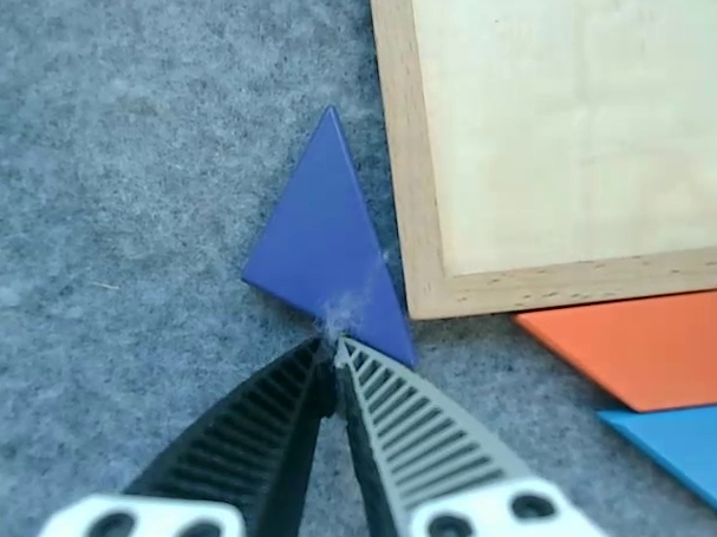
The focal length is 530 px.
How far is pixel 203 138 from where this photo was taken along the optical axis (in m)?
0.135

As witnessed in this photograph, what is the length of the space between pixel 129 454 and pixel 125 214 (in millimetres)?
59

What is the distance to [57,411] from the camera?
0.132m

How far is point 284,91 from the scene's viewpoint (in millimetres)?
134

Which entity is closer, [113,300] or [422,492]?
[422,492]

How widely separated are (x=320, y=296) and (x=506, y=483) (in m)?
0.059

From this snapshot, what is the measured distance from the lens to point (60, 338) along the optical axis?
0.438 feet

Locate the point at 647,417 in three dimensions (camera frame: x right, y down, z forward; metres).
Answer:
(0.061, 0.031, 0.112)

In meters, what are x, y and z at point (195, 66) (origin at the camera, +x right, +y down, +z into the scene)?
(-0.041, -0.051, 0.136)

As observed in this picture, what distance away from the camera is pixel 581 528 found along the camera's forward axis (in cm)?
6.7

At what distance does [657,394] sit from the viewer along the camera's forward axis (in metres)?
0.112

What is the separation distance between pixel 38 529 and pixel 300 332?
80 millimetres

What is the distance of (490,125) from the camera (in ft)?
0.411

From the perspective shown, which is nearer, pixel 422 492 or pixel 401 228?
pixel 422 492

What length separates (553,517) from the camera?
0.070 meters

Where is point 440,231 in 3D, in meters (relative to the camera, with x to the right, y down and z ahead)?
(0.019, -0.009, 0.124)

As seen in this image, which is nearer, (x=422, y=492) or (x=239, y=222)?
(x=422, y=492)

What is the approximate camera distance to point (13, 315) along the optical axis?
5.30 inches

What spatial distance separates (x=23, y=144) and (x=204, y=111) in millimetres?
48

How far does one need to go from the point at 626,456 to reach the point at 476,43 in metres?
0.102
